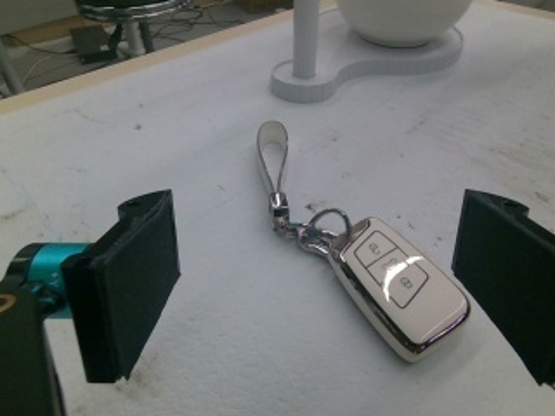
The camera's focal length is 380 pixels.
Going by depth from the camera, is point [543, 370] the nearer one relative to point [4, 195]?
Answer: Yes
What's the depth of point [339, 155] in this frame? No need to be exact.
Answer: 261 mm
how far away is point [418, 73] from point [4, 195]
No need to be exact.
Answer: 350 mm
